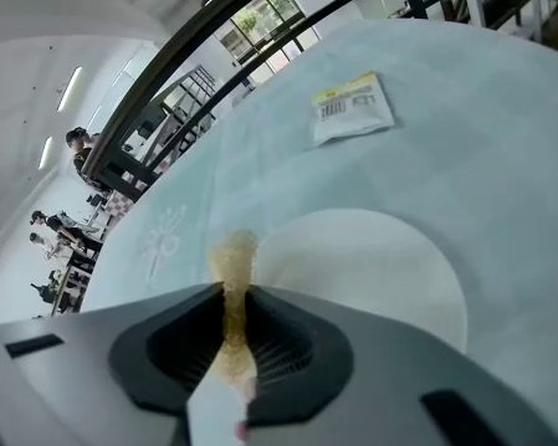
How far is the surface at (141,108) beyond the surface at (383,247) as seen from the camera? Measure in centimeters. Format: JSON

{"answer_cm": 33.0}

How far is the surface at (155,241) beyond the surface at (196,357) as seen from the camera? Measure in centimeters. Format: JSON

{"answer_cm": 22.8}

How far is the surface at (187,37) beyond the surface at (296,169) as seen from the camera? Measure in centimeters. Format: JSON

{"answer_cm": 13.8}

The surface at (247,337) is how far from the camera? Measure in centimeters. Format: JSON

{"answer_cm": 10.7}

